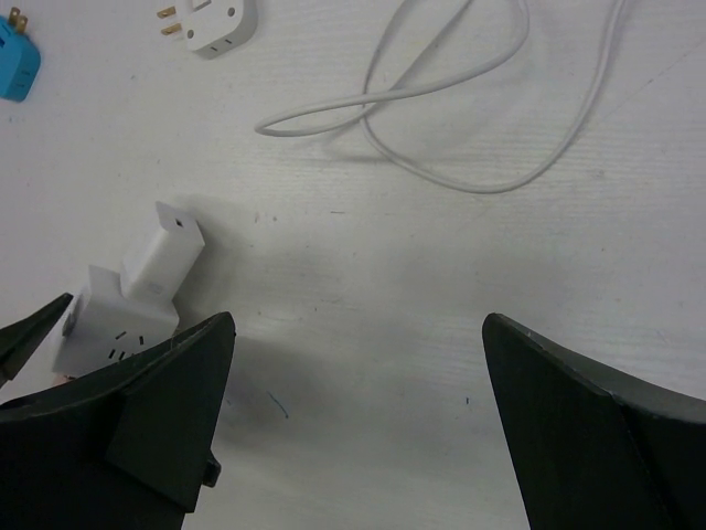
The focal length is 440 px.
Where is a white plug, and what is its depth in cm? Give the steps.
Position in the image: (121, 315)
Edge pixels: (88, 275), (178, 322)
Span in the image = √((178 - 88)² + (322 - 275)²) = 102 px
True span ≈ 6.5 cm
Distance = focal length · true span / span in the image = 440 · 6.5 / 102 = 28.0 cm
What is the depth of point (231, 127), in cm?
30.9
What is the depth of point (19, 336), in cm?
22.5
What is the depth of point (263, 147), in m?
0.300
